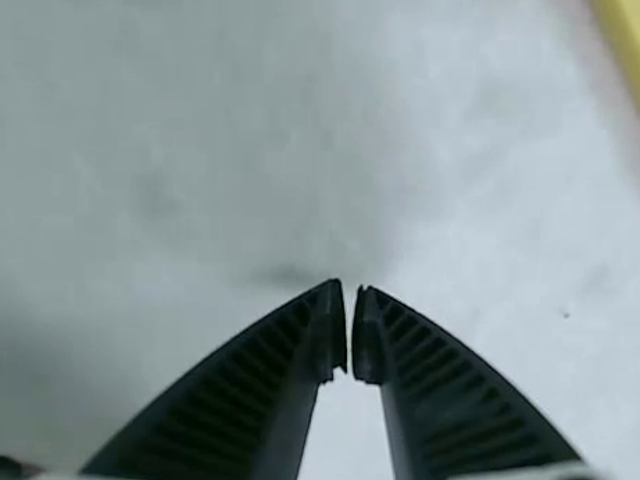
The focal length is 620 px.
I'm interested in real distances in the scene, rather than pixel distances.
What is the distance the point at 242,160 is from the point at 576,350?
0.279 ft

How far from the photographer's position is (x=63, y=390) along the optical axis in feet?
0.481

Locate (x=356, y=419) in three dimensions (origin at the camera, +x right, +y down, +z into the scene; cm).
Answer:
(0.9, 4.2, 14.8)

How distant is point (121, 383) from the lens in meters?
0.145

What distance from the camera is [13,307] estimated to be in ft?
0.458

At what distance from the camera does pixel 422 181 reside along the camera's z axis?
0.124 m

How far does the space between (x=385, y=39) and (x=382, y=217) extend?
0.035 metres

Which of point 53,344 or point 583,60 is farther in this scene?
point 53,344

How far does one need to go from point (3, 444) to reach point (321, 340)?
8.6 cm

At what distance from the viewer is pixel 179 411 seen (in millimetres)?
94

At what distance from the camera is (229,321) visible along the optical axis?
138 millimetres

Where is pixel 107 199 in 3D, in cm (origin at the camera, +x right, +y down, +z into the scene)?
(-4.2, -0.8, 12.9)

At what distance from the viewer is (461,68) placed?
0.381ft

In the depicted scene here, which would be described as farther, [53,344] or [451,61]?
[53,344]

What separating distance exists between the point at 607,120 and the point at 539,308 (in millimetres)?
43

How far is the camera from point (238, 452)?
3.44 inches

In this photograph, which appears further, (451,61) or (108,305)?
(108,305)

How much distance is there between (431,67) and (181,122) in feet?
0.161

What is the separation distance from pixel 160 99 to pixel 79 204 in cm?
2.8

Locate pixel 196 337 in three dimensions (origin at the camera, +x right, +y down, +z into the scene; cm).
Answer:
(-2.7, 2.1, 14.0)

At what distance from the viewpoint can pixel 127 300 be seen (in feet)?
0.451
